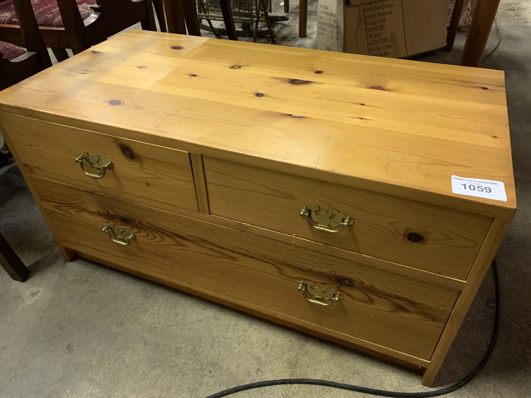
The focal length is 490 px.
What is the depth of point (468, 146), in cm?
76.4
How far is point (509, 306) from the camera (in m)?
1.058
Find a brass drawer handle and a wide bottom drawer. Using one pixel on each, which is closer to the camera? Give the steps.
Brass drawer handle: at (325, 218), depth ≈ 78.5 cm
Wide bottom drawer: at (257, 271), depth ≈ 92.9 cm
Depths: 78.5 < 92.9
Closer to the camera: brass drawer handle
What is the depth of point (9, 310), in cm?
108.1
